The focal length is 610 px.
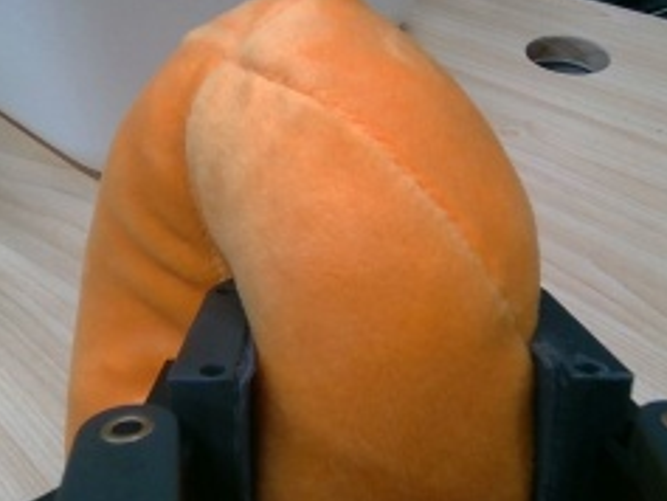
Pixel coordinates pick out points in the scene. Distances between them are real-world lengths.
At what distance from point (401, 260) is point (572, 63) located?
347mm

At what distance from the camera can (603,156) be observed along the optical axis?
0.993 feet

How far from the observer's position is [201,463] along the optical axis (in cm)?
7.2

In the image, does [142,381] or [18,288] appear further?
[18,288]

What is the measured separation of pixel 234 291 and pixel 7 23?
0.214m

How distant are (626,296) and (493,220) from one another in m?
0.186

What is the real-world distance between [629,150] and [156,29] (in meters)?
0.227

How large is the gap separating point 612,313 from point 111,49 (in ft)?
0.709

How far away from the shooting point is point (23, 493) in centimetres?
18.0

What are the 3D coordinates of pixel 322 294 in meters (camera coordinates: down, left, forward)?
(0.005, 0.001, 0.073)

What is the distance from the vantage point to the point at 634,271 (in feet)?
0.812

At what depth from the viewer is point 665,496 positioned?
0.196 ft

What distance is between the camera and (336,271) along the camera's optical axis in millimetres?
72

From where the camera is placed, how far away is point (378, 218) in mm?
73

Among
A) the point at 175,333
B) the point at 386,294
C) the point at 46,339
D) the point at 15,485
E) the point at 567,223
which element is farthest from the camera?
the point at 567,223

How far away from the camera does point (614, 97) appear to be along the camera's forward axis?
0.340 metres

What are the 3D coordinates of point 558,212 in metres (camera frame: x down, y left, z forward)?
(-0.017, -0.099, 0.273)

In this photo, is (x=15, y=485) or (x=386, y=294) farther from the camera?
(x=15, y=485)

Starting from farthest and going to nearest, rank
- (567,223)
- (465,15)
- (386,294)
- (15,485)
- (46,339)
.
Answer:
(465,15)
(567,223)
(46,339)
(15,485)
(386,294)

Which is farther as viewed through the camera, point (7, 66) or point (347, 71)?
point (7, 66)

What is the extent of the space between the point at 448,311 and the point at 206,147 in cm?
3.9

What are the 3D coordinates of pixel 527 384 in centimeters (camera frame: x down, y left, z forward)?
(1.7, -2.5, 7.7)

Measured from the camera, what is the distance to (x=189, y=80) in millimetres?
88
